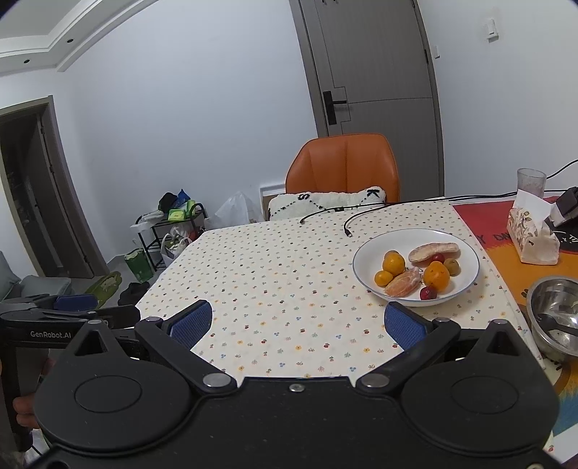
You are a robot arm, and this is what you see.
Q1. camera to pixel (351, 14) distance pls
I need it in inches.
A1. 52.7

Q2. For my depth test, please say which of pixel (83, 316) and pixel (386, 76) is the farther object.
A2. pixel (386, 76)

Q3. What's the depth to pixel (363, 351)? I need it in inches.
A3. 12.3

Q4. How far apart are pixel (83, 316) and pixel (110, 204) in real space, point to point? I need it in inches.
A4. 108.8

